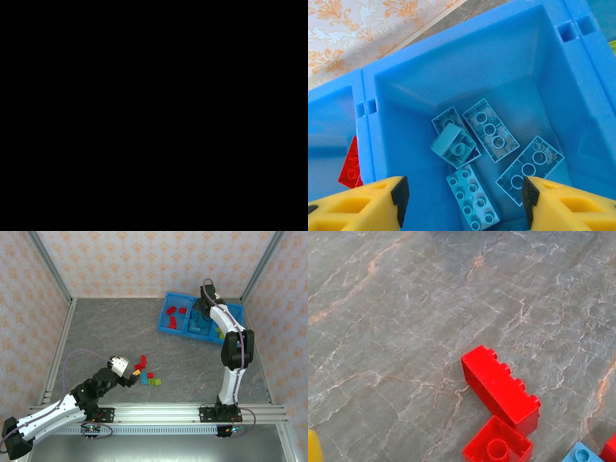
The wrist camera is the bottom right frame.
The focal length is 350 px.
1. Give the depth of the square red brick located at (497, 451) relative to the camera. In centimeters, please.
Somewhere near 21.7cm.
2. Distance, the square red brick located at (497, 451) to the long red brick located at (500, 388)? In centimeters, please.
It's about 4.0cm.
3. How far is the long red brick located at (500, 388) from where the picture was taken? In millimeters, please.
Roughly 232mm.
